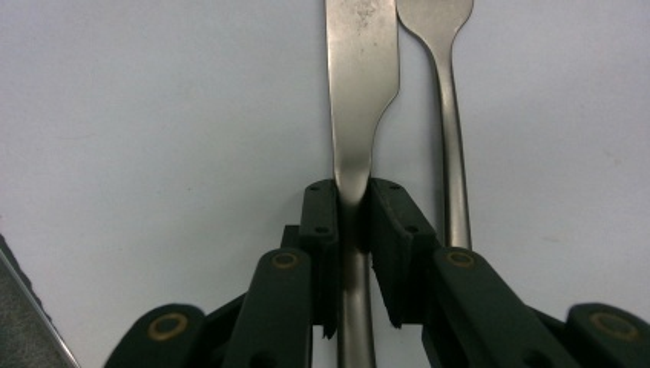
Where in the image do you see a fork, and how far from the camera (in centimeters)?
[448,138], 10.3 centimeters

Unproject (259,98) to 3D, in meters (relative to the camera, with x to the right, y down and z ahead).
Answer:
(-0.020, -0.026, 0.100)

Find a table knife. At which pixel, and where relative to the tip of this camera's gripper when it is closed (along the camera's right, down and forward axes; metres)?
(356, 115), offset (-0.001, -0.026, -0.025)

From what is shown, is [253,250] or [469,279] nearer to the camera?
[469,279]

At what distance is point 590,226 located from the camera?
111mm

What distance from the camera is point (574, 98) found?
102 mm

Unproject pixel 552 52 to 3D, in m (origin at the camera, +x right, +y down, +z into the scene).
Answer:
(0.068, -0.039, 0.099)

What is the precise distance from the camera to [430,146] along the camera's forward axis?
4.11 inches

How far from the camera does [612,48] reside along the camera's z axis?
98mm

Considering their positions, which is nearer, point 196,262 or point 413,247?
point 413,247

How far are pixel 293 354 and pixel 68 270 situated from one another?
106 mm

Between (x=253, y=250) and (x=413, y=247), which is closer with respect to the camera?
(x=413, y=247)

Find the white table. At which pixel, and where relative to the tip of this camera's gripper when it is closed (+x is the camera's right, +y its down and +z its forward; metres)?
(154,115), offset (-0.062, -0.028, -0.012)

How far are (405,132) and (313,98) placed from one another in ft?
0.099

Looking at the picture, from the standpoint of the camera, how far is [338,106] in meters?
0.091

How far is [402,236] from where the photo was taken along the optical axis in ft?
0.231

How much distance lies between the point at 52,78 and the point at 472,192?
0.439ft

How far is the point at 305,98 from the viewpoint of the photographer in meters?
0.101

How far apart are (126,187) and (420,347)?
0.369 feet

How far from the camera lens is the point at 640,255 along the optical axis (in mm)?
113
